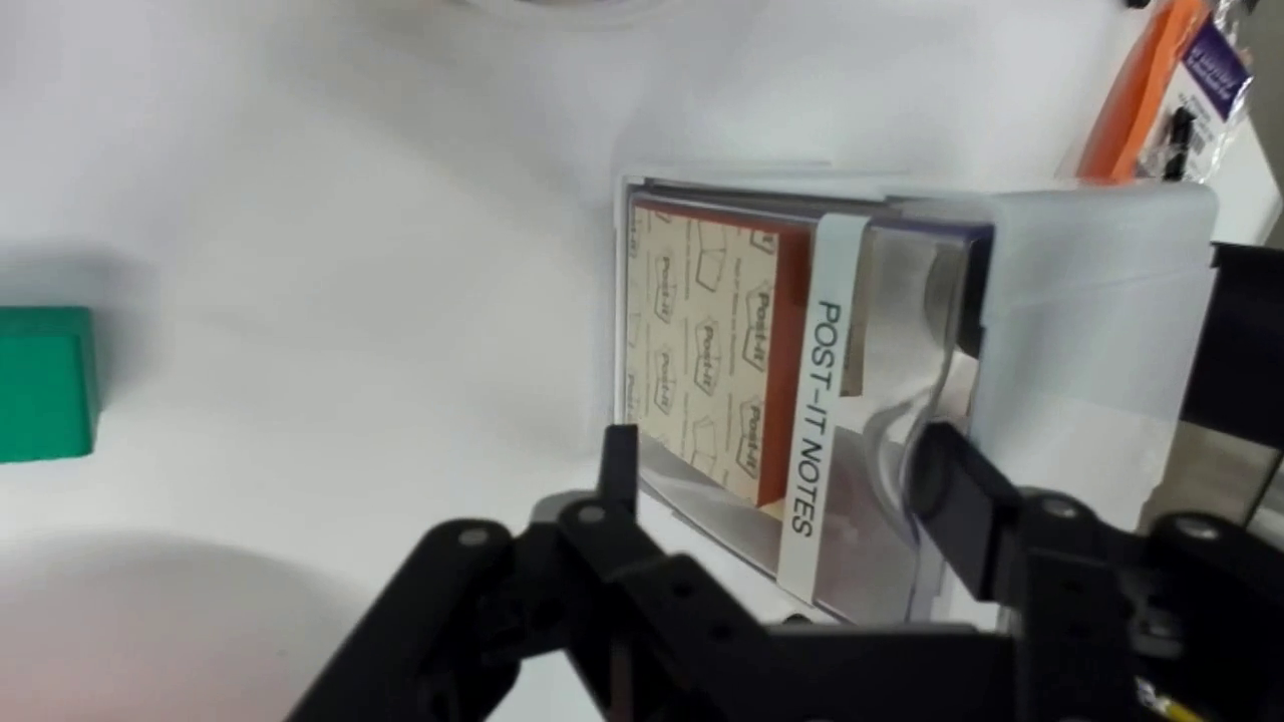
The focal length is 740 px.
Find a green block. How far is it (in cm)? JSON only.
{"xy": [45, 382], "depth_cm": 16.7}
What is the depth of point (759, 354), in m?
0.21
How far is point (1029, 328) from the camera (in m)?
0.17
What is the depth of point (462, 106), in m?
0.23
